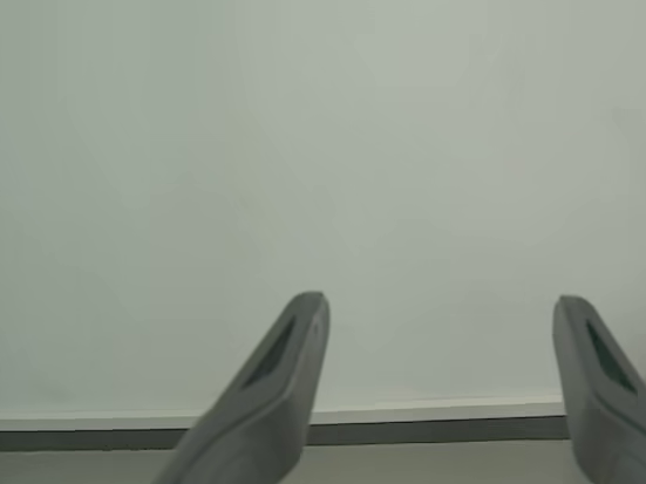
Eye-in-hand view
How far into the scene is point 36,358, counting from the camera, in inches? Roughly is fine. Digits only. 35
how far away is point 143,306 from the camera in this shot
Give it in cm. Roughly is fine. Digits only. 81
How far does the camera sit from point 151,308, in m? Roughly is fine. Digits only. 0.81
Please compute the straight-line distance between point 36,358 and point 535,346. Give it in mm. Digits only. 696
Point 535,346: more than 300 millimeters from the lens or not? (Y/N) Y.
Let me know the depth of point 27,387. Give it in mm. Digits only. 927
